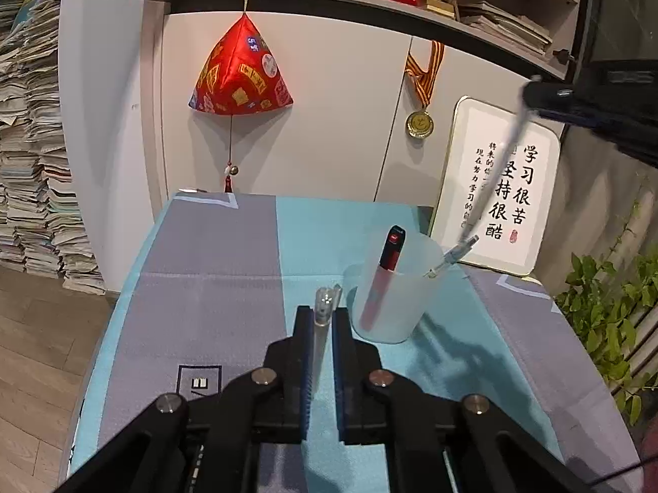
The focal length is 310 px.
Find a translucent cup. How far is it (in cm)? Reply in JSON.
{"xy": [401, 295], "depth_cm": 25.0}
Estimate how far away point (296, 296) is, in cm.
32.6
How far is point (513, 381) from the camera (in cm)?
26.2
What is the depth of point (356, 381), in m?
0.079
